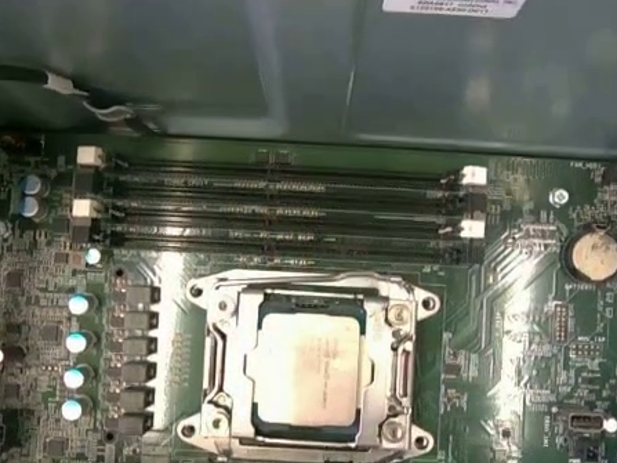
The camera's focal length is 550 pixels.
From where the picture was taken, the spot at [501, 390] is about 8.6 inches away.
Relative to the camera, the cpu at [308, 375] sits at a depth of 8.3 inches.
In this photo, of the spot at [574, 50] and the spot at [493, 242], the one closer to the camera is the spot at [574, 50].
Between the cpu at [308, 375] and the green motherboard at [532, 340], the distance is 3.7 inches.
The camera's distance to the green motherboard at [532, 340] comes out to 8.7 inches.
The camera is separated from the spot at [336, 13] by 5.2 inches.
